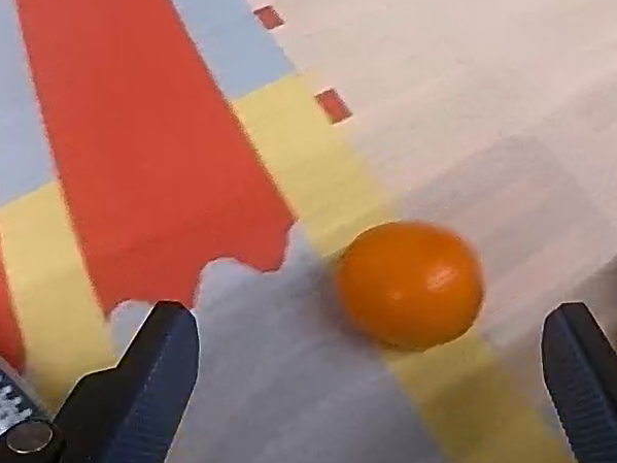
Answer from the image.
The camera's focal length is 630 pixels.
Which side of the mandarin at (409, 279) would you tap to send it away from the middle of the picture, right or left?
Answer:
left
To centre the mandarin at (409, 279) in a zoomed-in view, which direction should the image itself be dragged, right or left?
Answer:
left
